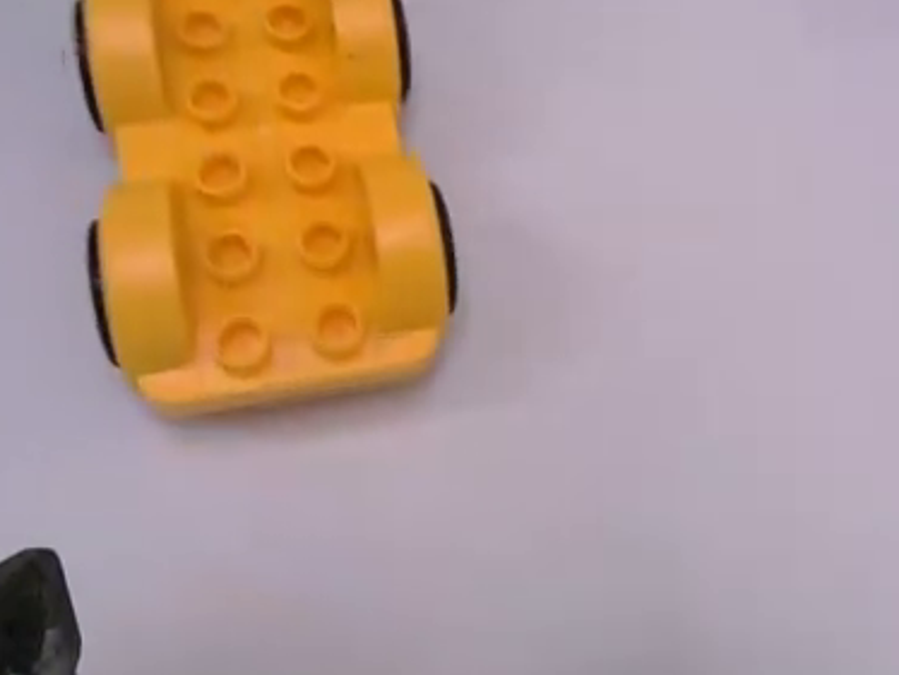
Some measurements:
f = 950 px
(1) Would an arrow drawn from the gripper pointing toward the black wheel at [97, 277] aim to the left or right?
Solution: left
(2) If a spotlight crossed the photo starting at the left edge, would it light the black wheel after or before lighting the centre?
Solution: before
